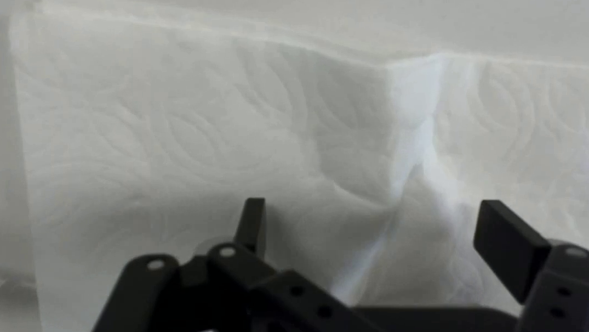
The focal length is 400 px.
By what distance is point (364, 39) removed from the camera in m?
0.154

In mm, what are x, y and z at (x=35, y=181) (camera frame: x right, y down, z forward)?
(-106, 7, 165)

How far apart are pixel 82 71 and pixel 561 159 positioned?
0.202 metres

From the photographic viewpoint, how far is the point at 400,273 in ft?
0.587

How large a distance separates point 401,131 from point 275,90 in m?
0.054

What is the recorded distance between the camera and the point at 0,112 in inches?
6.03

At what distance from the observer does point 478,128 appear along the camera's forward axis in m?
0.169

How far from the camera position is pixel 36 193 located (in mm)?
167

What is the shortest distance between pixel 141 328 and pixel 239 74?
99 mm

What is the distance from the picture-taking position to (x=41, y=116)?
0.507 ft

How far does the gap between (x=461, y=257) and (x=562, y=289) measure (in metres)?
0.088

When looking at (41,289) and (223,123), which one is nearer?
(223,123)

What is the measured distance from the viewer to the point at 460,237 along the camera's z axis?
0.177 m

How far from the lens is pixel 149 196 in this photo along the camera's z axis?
0.171 metres

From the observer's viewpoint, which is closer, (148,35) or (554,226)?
(148,35)

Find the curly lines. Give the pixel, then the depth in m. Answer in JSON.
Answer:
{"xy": [193, 137], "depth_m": 0.162}

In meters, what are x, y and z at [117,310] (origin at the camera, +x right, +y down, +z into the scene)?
(-0.040, 0.033, 0.091)

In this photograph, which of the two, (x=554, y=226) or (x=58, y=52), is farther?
(x=554, y=226)
